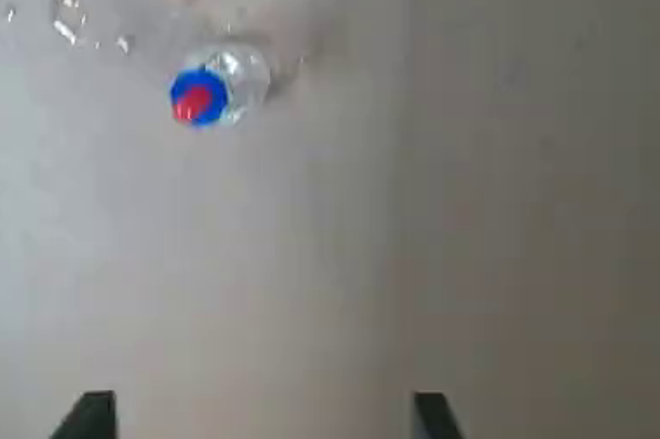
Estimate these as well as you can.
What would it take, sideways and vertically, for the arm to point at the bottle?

0.043 metres left, 0.082 metres up

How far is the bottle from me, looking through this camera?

0.415 metres

